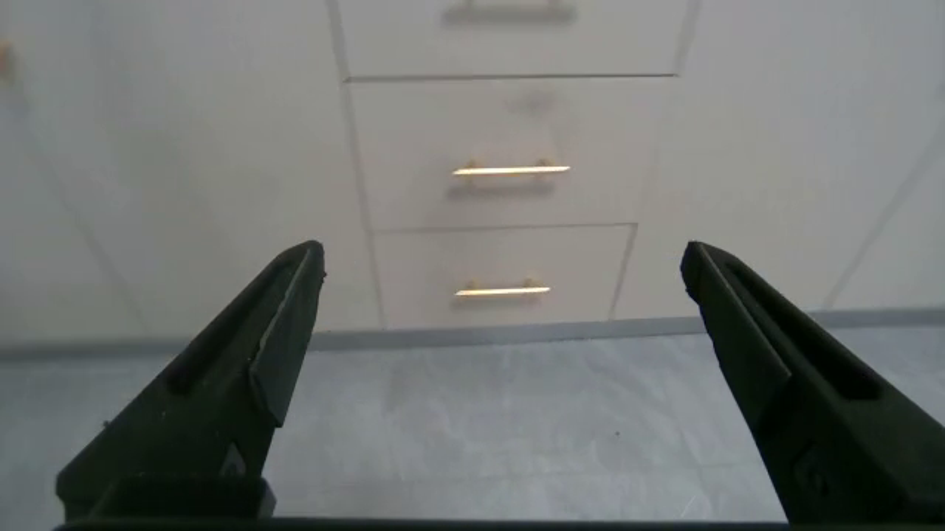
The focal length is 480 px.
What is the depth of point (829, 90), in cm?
56.8
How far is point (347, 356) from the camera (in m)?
0.85
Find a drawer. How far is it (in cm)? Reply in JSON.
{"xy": [579, 124], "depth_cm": 57.0}
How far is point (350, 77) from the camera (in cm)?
52.2
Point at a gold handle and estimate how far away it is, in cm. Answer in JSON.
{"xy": [529, 288], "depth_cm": 71.4}
